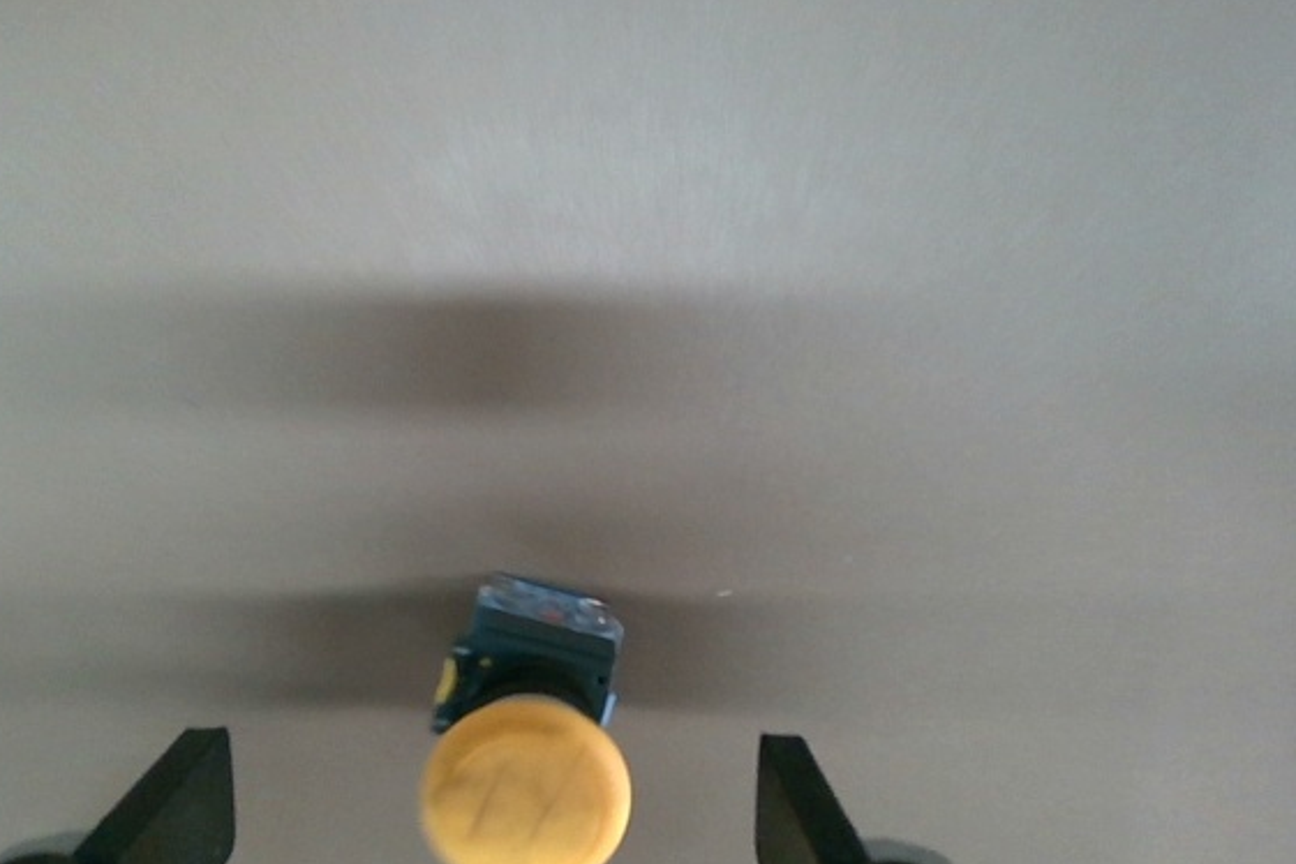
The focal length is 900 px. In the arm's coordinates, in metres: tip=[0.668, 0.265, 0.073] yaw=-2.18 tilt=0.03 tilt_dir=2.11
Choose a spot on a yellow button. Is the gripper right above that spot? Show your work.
Yellow button: pixel (527, 798)
Where the gripper would land: (503, 758)
Gap right in the image ≈ 0.004 m
Gap up in the image ≈ -0.004 m
Image right, in the arm's axes = (cos(yaw), sin(yaw)) = (cos(-2.18), sin(-2.18)) = (-0.572, -0.820)
Image up, in the arm's axes = (-sin(yaw), cos(yaw)) = (0.820, -0.572)
Move = gap right × image right + gap up × image up = 0.004 × (-0.572, -0.820) + (-0.004) × (0.820, -0.572) = (-0.006, -0.001) m
New position = tip + move = (0.668, 0.265) + (-0.006, -0.001) = (0.662, 0.264) m
Distance to move = √((-0.006)² + (-0.001)²) = 0.006 m
Lined up (within 0.02 m)? 0.006 < 0.02, so yes
